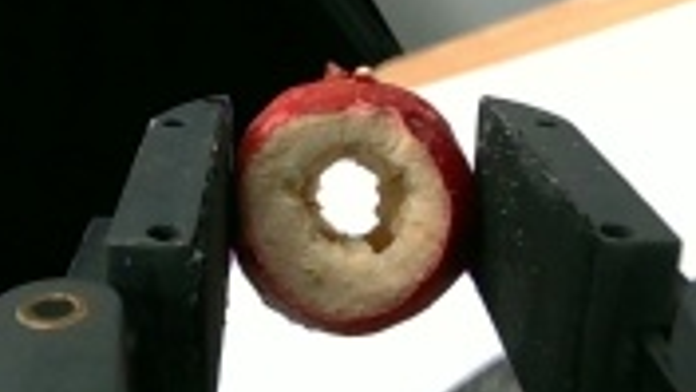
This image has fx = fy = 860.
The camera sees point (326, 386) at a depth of 0.35 metres.
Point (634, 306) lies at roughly 0.08 metres from the camera.
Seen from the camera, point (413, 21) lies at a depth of 1.81 metres.
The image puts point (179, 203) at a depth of 0.08 metres.
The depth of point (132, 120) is 1.38 metres.
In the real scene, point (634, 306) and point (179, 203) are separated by 0.04 metres, point to point.
